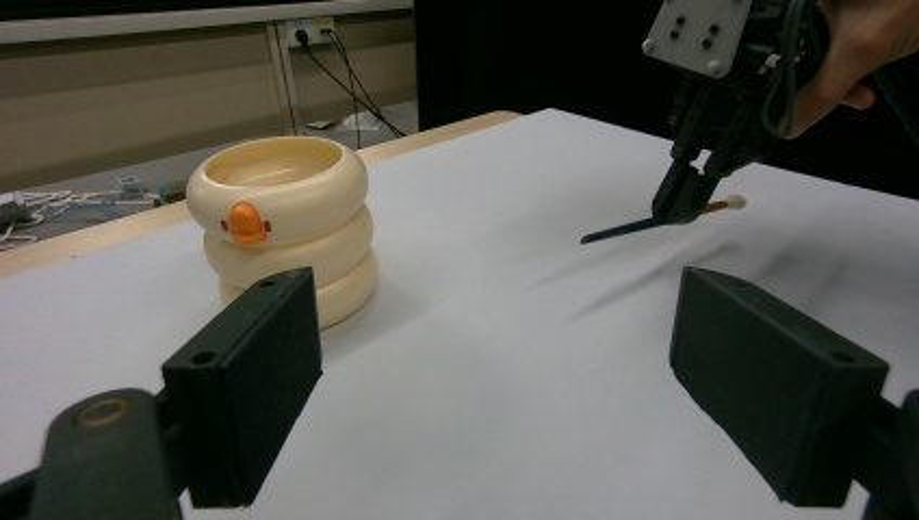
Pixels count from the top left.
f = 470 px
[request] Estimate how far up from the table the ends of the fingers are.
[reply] The drop is 5.2 in.
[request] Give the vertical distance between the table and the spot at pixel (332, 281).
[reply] Its height is 1.4 in.
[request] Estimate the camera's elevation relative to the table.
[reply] It's 8.0 in up.
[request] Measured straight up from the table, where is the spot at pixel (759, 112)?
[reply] Its height is 4.9 in.
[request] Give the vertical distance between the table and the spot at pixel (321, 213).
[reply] It's 3.2 in up.
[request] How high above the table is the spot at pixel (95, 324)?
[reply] Its height is 0.0 in.
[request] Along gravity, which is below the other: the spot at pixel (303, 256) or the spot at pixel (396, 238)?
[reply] It's the spot at pixel (396, 238).
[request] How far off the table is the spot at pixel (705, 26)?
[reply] Its height is 6.6 in.
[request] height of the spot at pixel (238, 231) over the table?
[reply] It's 3.2 in up.
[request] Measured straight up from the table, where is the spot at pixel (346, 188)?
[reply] Its height is 3.5 in.
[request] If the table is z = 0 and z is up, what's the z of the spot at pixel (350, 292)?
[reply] Its height is 0.9 in.
